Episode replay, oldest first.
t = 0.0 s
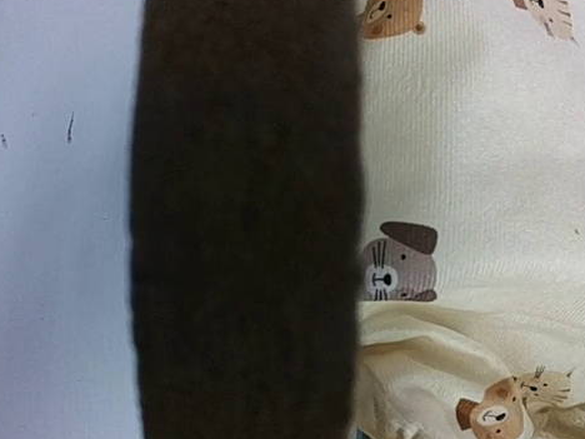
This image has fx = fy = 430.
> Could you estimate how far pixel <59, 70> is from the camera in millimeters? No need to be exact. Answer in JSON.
{"estimate_mm": 307}
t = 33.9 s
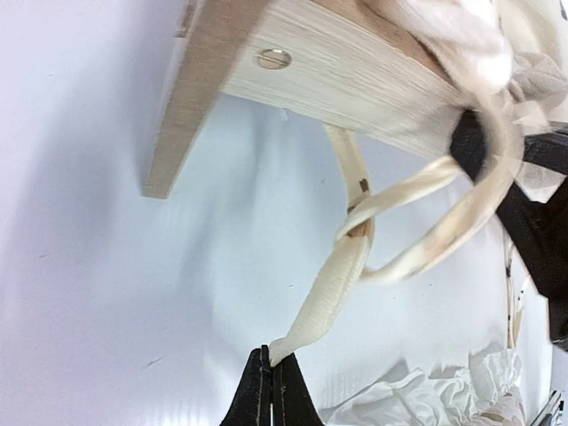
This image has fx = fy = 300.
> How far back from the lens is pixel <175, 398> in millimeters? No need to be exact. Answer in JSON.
{"estimate_mm": 126}
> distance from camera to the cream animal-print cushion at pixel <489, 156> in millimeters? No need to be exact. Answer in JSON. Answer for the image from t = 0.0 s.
{"estimate_mm": 184}
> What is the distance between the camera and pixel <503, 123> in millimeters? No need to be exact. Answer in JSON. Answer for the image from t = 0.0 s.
{"estimate_mm": 188}
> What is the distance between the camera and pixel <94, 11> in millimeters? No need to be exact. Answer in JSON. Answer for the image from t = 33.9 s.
{"estimate_mm": 159}
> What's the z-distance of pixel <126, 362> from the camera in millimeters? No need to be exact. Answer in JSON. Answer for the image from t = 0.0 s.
{"estimate_mm": 261}
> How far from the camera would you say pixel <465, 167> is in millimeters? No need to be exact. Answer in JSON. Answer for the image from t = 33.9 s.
{"estimate_mm": 99}
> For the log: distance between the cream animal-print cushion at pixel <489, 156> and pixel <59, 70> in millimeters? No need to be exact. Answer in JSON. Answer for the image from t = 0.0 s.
{"estimate_mm": 328}
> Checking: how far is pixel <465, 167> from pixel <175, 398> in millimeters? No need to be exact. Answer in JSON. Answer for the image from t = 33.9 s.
{"estimate_mm": 167}
